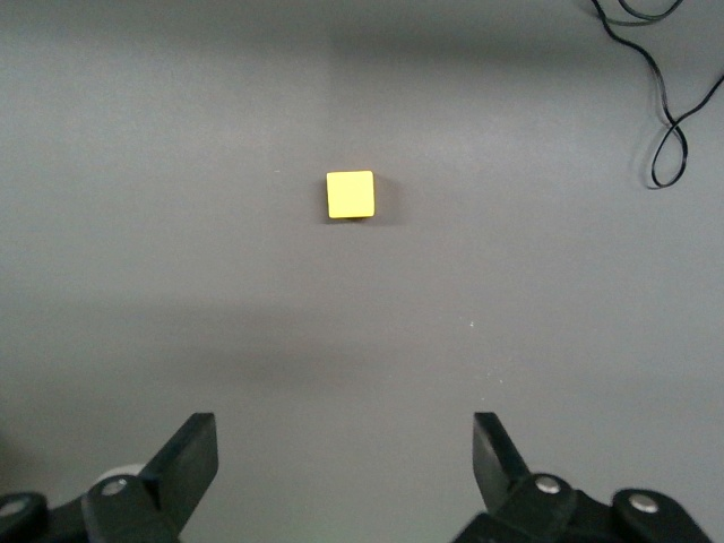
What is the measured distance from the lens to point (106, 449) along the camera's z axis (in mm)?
614

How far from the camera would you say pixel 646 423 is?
22.76 inches

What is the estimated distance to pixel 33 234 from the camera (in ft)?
1.843

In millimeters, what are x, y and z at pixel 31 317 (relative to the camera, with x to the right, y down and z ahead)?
(-448, 59, 582)

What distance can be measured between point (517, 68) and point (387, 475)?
1.801ft

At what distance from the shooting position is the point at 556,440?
0.587 meters

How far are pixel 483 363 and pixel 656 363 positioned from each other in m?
0.224

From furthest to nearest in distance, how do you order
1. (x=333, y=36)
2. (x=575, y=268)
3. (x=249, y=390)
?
(x=249, y=390) → (x=575, y=268) → (x=333, y=36)

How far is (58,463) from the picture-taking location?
62.1 centimetres

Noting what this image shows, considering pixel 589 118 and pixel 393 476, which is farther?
pixel 393 476

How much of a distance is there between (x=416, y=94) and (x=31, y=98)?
18.51 inches

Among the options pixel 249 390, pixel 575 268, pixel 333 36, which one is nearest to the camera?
pixel 333 36

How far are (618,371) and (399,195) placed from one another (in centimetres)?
36.6

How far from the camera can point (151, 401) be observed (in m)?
0.598

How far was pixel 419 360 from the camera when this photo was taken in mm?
573

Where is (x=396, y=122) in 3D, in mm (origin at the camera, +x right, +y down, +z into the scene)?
(38, -179, 521)

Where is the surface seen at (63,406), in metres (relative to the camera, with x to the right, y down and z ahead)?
(-0.420, 0.186, 0.604)

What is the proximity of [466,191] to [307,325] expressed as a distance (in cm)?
26.2

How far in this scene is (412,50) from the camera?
50.6cm

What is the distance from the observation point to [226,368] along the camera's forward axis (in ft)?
1.920

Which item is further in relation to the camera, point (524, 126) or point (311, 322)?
point (311, 322)

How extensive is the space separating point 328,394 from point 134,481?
490 millimetres

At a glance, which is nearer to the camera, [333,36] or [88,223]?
[333,36]
